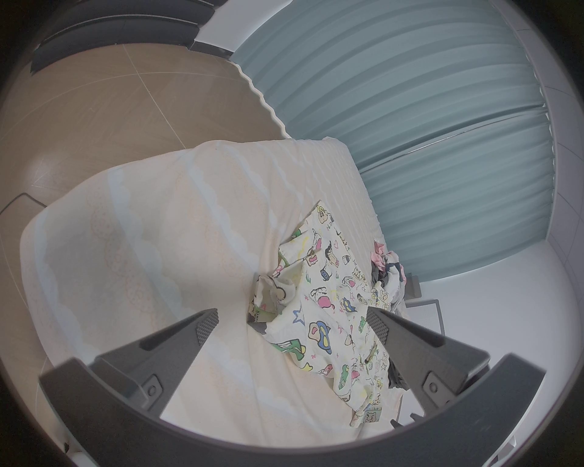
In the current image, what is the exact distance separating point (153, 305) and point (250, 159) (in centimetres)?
21.3

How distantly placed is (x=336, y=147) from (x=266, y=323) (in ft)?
2.98

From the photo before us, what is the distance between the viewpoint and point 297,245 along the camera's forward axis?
0.21 meters

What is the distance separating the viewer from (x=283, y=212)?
231 mm

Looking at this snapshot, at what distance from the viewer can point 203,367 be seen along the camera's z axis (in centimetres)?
8.8

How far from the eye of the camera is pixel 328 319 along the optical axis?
206 mm

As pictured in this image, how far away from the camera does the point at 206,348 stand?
9.7 cm

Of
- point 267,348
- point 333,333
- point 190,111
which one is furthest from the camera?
point 190,111

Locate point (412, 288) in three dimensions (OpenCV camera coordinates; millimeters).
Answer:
(1541, 705, 1643)

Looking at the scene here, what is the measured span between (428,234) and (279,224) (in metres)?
1.82

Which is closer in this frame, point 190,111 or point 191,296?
point 191,296

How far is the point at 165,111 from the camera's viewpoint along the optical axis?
0.48 meters

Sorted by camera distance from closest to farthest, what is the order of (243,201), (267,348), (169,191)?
1. (169,191)
2. (267,348)
3. (243,201)

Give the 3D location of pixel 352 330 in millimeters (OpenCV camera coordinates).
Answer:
(139, 221, 310)

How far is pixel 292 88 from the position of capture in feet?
3.44

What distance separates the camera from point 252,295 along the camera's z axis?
14.5cm

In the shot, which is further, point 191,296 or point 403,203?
point 403,203

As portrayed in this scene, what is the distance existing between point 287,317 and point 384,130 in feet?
4.78

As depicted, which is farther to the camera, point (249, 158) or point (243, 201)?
point (249, 158)

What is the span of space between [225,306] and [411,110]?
5.112ft

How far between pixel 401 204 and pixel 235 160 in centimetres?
156.3

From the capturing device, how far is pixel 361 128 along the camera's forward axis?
42.07 inches

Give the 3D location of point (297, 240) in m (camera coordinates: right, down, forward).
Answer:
(0.009, 0.010, 0.212)
